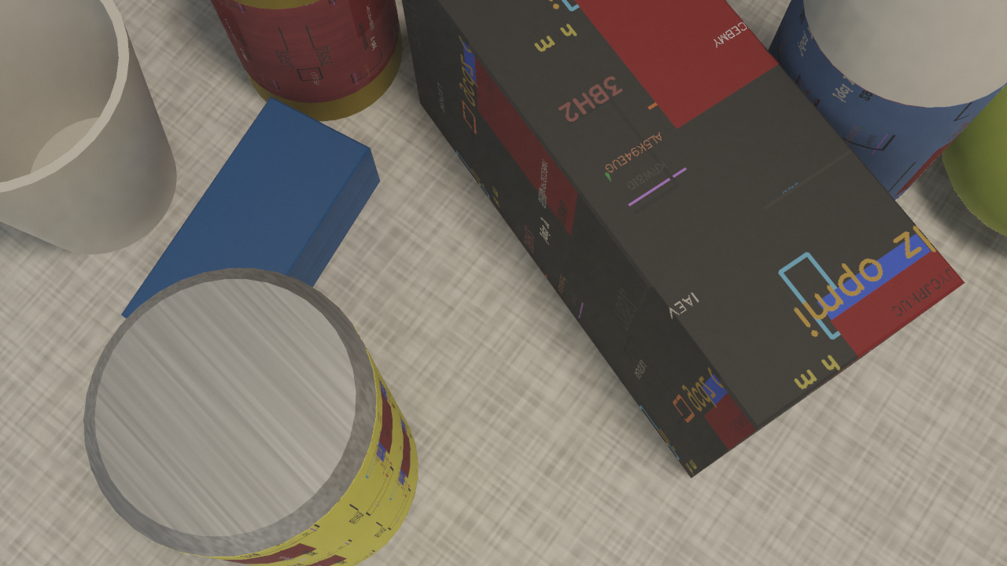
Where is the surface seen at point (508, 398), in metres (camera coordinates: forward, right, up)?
(0.357, 0.002, -0.039)

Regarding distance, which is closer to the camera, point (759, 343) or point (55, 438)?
point (759, 343)

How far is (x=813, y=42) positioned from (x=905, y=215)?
0.166 feet

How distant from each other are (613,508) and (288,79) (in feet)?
0.594

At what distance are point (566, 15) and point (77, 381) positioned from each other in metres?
0.208

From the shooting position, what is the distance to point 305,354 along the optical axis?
0.237 metres

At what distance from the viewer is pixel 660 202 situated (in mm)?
273

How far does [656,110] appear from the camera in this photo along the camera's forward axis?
0.281 m

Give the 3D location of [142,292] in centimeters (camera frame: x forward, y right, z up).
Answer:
(33.8, -11.6, -0.3)

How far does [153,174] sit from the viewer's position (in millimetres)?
349

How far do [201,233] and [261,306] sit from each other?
0.375 feet

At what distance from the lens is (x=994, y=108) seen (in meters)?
0.327

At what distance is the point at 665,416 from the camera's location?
0.329 meters

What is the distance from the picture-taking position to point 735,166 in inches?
10.86

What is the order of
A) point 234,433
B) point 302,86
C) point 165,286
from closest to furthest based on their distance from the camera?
point 234,433 < point 165,286 < point 302,86

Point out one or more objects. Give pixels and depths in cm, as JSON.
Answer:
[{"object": "box", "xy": [676, 200], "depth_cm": 27.3}, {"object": "can", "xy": [249, 425], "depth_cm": 23.2}]

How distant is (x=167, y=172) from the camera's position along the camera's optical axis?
36.6 centimetres

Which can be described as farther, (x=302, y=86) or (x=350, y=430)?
(x=302, y=86)
